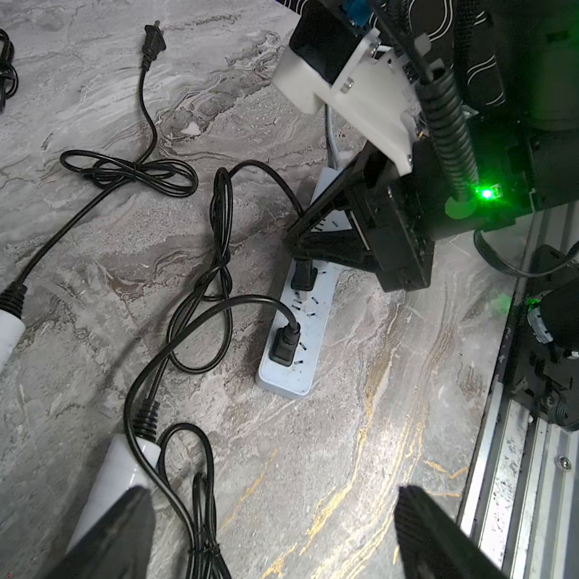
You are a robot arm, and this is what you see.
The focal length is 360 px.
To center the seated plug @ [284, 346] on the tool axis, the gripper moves 0.2 inches right and 2.7 inches down.
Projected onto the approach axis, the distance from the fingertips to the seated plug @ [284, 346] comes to 7.1 inches.
